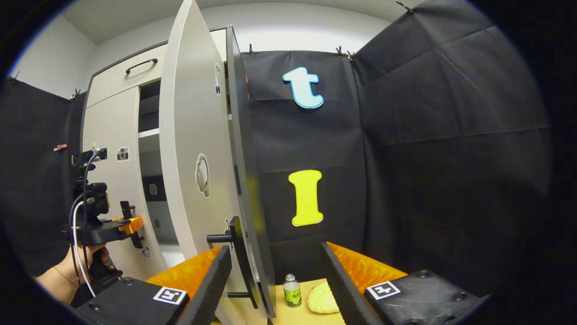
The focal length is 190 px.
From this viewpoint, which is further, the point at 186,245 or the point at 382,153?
the point at 382,153

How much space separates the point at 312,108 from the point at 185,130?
831mm

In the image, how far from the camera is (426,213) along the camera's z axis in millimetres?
598

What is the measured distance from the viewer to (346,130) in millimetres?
952

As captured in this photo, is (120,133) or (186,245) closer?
(186,245)

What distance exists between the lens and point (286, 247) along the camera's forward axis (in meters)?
0.85

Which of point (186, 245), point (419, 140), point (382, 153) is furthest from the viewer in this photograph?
point (382, 153)

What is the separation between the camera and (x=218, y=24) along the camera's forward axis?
0.92 metres

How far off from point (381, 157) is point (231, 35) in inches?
33.19

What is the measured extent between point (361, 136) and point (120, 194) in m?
1.04

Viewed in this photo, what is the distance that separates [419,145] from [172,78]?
0.81 metres

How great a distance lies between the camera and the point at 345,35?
1.03 m

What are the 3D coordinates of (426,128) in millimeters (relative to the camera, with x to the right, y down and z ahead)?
(544, -147, 585)

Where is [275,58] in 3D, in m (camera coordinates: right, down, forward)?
(-0.056, -0.640, 0.887)

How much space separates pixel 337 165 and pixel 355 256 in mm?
844

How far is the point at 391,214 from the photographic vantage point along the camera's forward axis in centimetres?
78.8

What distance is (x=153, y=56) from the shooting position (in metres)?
0.35

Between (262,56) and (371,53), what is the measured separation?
0.60 meters

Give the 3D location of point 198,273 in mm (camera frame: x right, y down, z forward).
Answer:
(-57, 83, 93)

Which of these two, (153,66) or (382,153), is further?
(382,153)

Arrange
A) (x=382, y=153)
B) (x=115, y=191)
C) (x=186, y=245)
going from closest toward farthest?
(x=186, y=245) < (x=115, y=191) < (x=382, y=153)

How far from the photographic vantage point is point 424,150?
0.61m

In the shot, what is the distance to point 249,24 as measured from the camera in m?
0.94
